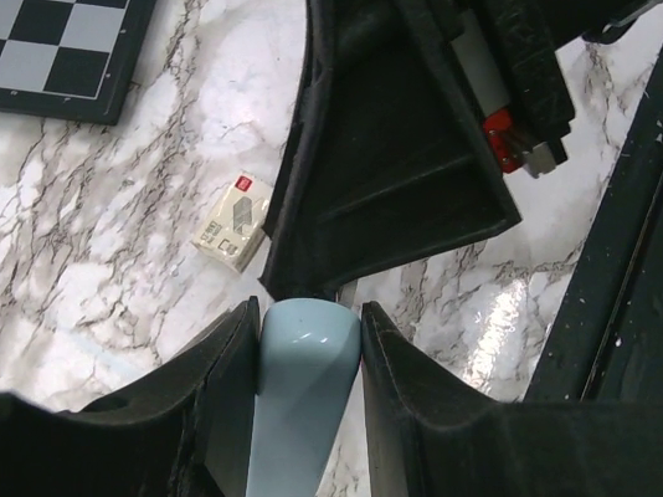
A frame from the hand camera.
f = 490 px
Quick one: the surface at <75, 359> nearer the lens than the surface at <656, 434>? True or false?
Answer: False.
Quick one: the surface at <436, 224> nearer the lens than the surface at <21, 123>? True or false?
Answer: True.
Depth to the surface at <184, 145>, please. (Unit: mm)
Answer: Approximately 320 millimeters.
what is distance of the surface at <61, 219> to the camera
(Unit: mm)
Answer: Approximately 304 millimeters.
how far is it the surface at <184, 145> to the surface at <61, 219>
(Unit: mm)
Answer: Approximately 89 millimeters.
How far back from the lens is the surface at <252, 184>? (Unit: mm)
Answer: Approximately 294 millimeters.
